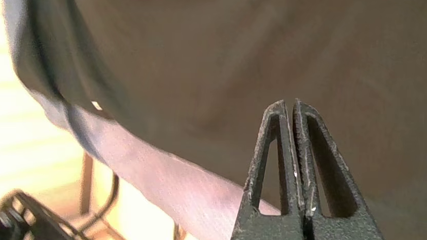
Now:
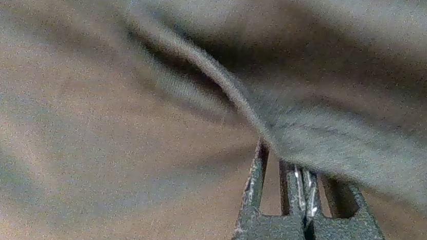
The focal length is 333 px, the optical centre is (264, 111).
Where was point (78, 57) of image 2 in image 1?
out of view
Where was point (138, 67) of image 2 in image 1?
out of view
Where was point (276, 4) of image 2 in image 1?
out of view
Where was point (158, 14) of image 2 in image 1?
out of view
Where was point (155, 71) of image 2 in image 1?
out of view
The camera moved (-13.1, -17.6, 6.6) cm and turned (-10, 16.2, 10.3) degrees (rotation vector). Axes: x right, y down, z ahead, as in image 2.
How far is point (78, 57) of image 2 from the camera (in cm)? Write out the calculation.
Match in image 1: out of view, so can't triangulate
Estimated depth ~ 17.2 cm
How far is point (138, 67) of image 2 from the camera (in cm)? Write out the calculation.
Match in image 1: out of view, so can't triangulate
Estimated depth ~ 16.3 cm
